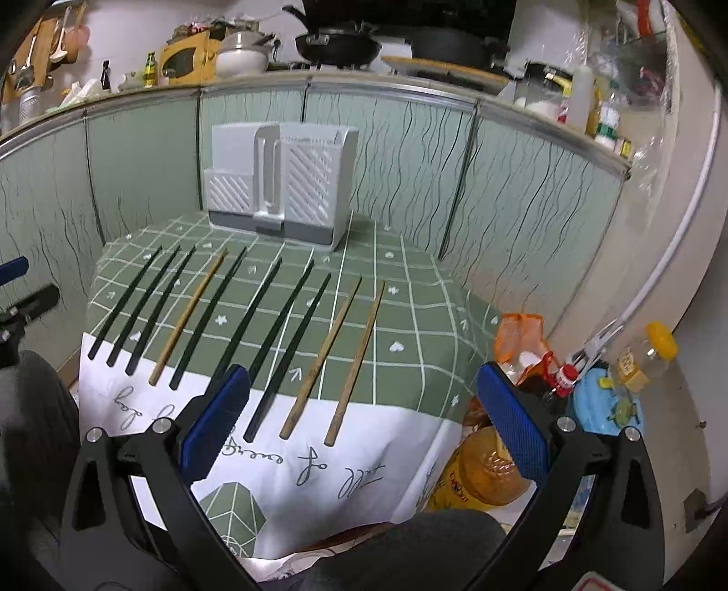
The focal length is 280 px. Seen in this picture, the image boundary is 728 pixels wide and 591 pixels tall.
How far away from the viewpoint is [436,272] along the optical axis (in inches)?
16.58

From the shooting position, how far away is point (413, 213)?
0.713 metres

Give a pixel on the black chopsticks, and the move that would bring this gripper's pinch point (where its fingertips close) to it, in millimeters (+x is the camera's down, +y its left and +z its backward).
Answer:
(121, 301), offset (-23, 316, -138)

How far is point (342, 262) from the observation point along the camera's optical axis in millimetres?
411

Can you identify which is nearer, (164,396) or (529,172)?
(164,396)

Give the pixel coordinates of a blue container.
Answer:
[605, 405]

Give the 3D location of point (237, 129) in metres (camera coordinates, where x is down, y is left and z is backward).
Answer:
(-0.252, 0.192, -0.353)

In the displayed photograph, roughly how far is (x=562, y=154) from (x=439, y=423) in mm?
650

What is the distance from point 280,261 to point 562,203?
0.660 meters

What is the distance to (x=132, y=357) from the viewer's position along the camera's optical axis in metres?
0.214

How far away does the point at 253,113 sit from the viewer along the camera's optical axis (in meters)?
0.682

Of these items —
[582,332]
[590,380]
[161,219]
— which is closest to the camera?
[590,380]

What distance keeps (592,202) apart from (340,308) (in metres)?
0.685

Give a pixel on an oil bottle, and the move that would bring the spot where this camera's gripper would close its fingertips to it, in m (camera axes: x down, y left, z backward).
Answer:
[492, 473], offset (0.264, -0.214, -0.220)

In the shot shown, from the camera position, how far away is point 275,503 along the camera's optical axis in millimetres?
150

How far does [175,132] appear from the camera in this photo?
0.679m

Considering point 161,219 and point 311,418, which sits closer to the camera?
point 311,418

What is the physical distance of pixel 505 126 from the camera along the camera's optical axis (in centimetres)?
50.2

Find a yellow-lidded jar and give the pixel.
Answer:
[651, 355]

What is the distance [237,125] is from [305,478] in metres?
0.469

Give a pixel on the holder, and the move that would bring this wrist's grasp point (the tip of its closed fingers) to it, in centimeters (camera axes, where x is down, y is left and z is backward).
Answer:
(282, 182), offset (-19.4, 11.5, -24.7)

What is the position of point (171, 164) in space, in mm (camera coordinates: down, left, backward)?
(-433, 653, -728)
